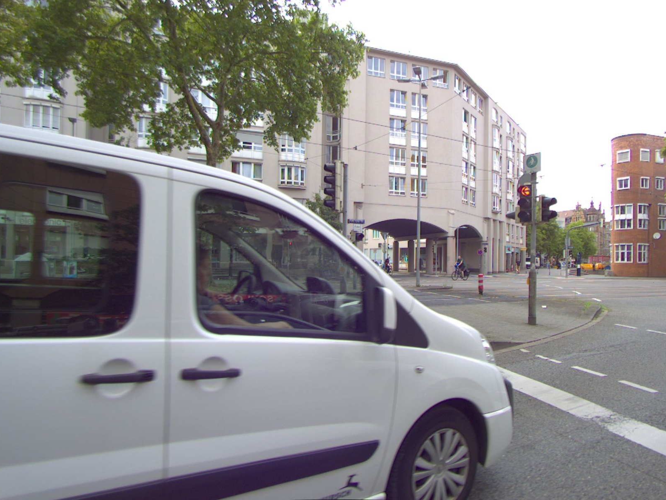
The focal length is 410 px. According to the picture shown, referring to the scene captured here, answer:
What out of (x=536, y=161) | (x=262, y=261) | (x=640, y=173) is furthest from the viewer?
(x=640, y=173)

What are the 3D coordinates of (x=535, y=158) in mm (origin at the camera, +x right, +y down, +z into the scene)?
(4576, -1976, 9137)

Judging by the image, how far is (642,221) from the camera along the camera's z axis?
52.0 meters

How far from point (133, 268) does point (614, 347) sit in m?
7.51

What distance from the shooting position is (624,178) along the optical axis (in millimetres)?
51777

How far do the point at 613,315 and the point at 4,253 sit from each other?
11.9 m

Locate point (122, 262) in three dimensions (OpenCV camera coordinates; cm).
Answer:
(-73, 4, 144)

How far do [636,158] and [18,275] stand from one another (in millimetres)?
64950

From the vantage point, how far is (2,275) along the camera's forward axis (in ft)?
4.39

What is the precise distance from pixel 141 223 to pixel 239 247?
1.74 m

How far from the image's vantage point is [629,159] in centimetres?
5164

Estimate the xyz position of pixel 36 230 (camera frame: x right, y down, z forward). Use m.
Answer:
(-1.00, -0.06, 1.41)

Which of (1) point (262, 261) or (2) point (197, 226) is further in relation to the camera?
(1) point (262, 261)

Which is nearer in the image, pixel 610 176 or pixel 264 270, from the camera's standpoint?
pixel 264 270

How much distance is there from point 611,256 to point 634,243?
298 centimetres

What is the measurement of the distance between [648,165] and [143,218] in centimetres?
6609

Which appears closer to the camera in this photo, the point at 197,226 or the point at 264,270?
the point at 197,226

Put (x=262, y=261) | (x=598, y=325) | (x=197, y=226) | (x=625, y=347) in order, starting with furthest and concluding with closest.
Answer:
(x=598, y=325), (x=625, y=347), (x=262, y=261), (x=197, y=226)

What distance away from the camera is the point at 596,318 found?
31.4 ft

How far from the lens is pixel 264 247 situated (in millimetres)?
3479

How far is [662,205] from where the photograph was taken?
5267 cm

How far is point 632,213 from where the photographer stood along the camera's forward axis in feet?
167

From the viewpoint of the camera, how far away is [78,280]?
1.56 m
